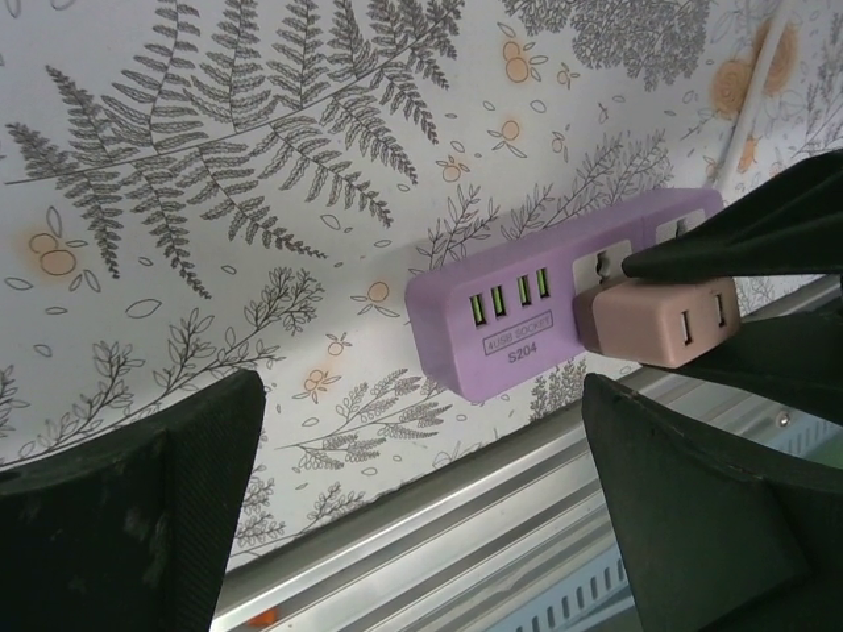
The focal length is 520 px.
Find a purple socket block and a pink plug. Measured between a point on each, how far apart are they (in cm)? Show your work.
Purple socket block: pixel (478, 361), depth ≈ 19.7 cm
Pink plug: pixel (634, 319), depth ≈ 18.3 cm
Difference across the image ≈ 5.6 cm
Depth difference = 19.7 - 18.3 = 1.4 cm
Total distance = √(difference across the image² + depth difference²) = √(5.6² + 1.4²) = 5.8 cm
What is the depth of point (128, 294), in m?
0.165
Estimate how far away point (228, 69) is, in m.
0.165
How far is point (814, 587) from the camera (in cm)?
6.1
